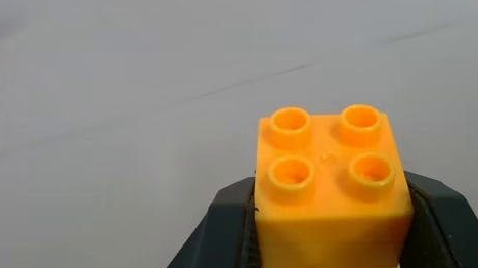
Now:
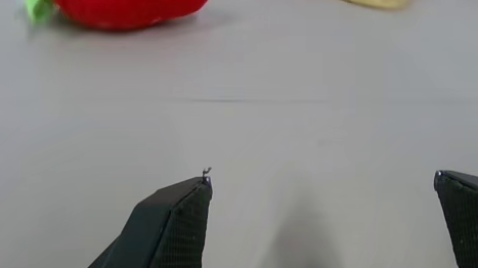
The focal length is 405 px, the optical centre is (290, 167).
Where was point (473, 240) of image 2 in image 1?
on the gripper
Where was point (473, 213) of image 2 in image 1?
on the gripper
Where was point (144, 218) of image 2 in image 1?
on the gripper
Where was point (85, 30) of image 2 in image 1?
out of view
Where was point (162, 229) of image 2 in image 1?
on the gripper
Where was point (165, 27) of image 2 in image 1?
out of view
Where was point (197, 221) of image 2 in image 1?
on the gripper
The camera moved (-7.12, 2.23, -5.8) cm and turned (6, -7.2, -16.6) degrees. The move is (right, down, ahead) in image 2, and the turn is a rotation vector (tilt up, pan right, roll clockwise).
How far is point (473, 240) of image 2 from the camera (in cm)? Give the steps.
In image 1: it moves with the camera, so can't triangulate
Estimated depth ≈ 8.3 cm
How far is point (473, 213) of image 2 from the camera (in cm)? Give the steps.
In image 1: it moves with the camera, so can't triangulate
Estimated depth ≈ 8.3 cm
